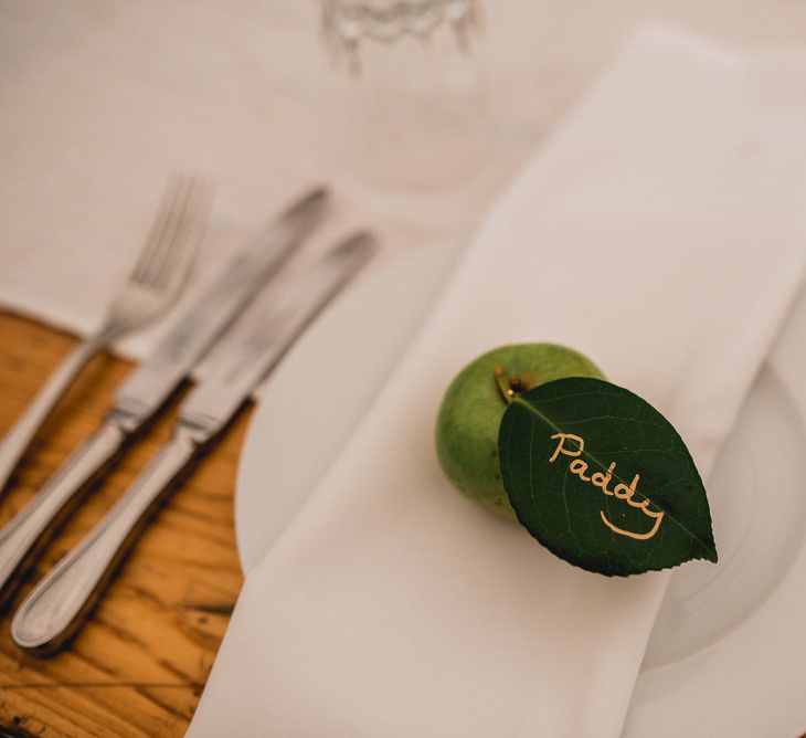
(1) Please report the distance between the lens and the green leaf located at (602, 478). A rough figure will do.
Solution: 32 centimeters
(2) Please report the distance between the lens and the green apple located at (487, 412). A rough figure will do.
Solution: 34 centimeters
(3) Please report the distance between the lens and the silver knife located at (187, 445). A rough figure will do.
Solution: 40 centimeters
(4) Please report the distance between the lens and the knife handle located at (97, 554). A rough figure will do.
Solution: 37 centimeters
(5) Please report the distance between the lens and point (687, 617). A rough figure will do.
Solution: 33 centimeters
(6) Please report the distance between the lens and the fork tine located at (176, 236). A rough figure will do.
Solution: 50 centimeters
